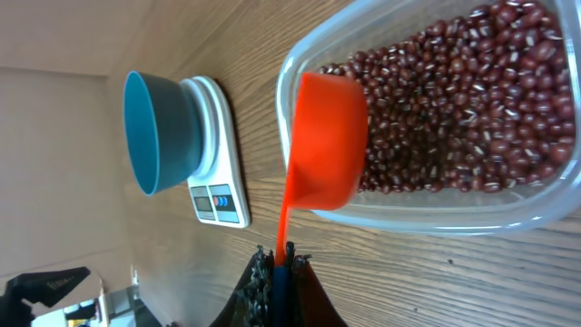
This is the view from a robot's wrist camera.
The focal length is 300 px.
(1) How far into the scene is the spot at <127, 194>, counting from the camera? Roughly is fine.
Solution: 103 cm
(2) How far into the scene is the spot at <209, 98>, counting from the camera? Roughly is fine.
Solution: 39 cm
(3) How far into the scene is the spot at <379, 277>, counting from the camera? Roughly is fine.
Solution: 25 cm
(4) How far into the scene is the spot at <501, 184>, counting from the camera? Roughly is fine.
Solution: 14 cm
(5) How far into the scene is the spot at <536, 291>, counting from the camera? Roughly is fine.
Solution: 17 cm
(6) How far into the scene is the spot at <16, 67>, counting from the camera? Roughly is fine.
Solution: 85 cm
